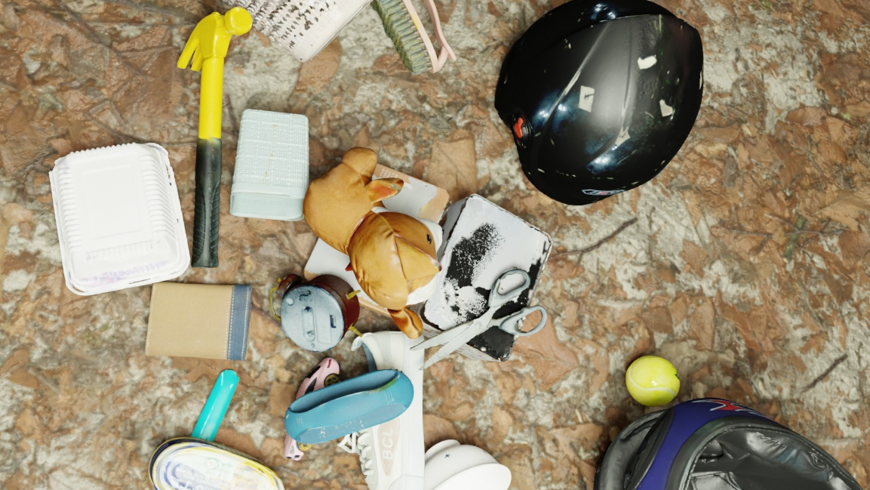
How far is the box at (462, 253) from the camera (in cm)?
85.3
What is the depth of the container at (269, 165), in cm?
83.3
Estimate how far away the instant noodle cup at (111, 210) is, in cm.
78.7
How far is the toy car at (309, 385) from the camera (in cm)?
79.8
